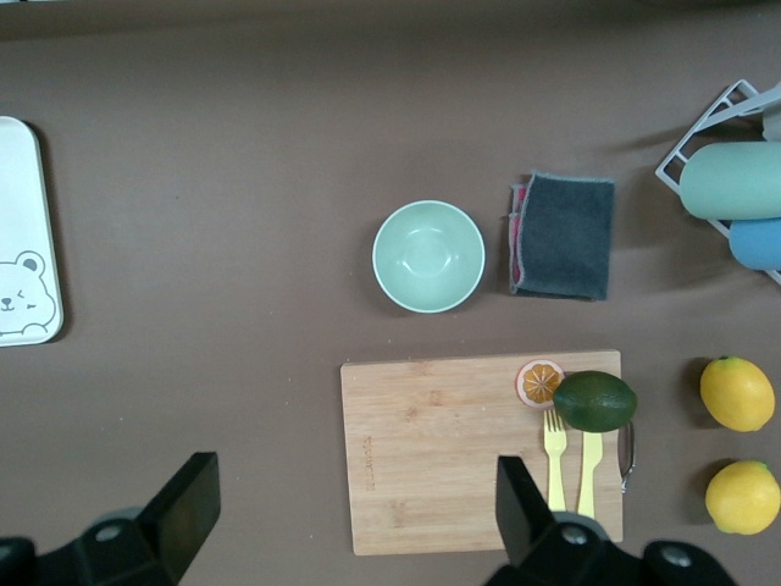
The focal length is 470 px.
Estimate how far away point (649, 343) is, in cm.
55.8
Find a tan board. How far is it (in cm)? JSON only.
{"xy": [430, 424], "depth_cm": 55.7}
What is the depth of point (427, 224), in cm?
52.8
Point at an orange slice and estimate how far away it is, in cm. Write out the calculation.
Pixel: (541, 377)
Edges: (528, 405), (547, 360)
Span in pixels = √((547 - 528)² + (405 - 360)²) = 49 px
Actual span ≈ 5.7 cm
Depth = focal length × actual span / span in pixels = 470 × 5.7 / 49 = 54.7 cm
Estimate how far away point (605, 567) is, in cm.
9.8
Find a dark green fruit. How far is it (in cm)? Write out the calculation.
Pixel: (594, 402)
Edges: (553, 401), (636, 401)
Span in pixels = 636 - 553 = 83 px
Actual span ≈ 8.4 cm
Depth = focal length × actual span / span in pixels = 470 × 8.4 / 83 = 47.6 cm
